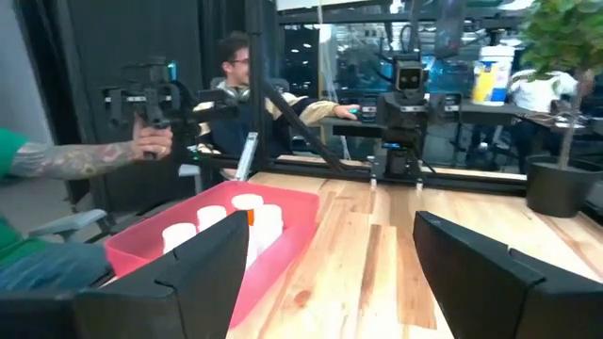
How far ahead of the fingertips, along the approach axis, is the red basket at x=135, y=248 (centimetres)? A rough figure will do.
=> Around 24 cm forward.
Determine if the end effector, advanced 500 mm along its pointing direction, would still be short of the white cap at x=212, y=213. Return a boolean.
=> False
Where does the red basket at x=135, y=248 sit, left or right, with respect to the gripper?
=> Left, judging by the image.
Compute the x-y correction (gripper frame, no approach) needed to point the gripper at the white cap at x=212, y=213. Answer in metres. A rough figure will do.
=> The gripper should go 0.14 m left and 0.15 m down.
